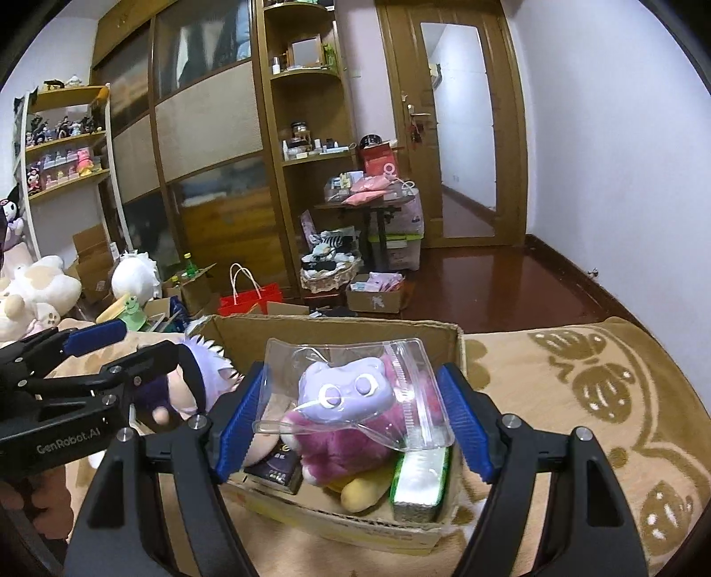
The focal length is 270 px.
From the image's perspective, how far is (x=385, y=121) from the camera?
4.773 feet

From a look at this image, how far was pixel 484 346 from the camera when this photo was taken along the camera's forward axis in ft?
1.001

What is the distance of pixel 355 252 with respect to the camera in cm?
139.0

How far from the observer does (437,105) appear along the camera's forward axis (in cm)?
141.9

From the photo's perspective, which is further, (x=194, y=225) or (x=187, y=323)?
(x=194, y=225)

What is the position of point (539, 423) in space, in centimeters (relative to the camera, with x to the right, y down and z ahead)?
(17.5, 12.2, 19.5)

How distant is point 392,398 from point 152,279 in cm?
116.8

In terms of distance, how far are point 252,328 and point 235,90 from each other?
4.160ft

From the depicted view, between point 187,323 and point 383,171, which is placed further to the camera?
point 383,171

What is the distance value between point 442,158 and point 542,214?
78.8 centimetres

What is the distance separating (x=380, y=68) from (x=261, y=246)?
1.346 metres

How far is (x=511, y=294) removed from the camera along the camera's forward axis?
1.262 metres

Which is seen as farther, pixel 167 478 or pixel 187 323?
pixel 187 323

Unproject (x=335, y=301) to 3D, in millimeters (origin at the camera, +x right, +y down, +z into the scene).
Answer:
(-85, 30, 1223)

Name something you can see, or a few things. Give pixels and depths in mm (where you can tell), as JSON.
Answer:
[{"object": "clear bag", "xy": [356, 391]}, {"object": "dark packet", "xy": [278, 464], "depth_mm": 191}, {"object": "plush", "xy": [11, 222]}, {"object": "small figures", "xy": [62, 127]}]

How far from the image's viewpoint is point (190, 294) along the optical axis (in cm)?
104.2

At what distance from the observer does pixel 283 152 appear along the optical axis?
1.086 meters

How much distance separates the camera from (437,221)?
174.9 centimetres
